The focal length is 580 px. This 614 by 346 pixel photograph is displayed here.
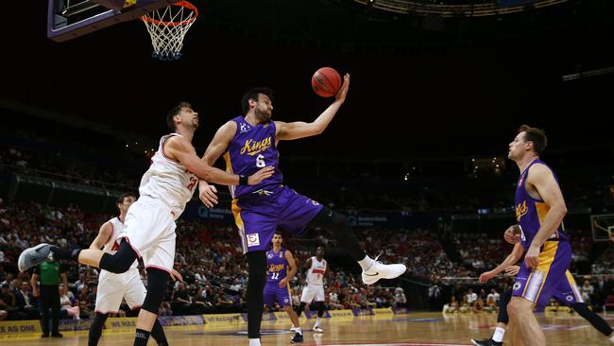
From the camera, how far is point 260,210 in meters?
5.50

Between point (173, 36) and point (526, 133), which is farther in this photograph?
point (173, 36)

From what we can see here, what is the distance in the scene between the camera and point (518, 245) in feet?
21.5

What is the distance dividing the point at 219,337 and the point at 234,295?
27.5 feet

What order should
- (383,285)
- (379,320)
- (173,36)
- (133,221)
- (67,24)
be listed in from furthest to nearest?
(383,285) > (379,320) > (173,36) > (67,24) > (133,221)

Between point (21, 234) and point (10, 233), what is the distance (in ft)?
2.02

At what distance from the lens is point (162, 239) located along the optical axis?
5.34 m

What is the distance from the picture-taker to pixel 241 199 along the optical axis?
18.3 ft

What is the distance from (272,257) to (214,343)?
8.80 ft

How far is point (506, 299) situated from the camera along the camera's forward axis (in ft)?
23.4

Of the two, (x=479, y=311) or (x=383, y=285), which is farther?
(x=383, y=285)

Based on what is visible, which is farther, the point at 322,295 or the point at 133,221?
the point at 322,295

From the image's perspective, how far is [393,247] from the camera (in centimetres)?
3675

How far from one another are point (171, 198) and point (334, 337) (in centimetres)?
628

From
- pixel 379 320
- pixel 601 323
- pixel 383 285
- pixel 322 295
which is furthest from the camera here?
pixel 383 285

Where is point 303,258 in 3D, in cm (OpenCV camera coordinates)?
(-17, 437, 2969)

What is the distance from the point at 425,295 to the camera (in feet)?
106

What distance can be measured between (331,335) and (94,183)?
19.7 meters

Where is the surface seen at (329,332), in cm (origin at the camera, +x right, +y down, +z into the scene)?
(50, 360, 1312)

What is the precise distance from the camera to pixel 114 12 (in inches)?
305

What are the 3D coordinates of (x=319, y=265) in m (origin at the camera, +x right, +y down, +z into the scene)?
(0.34, 2.43, 15.34)

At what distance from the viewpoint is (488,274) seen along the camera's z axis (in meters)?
6.45

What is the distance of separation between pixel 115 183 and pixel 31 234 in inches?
402
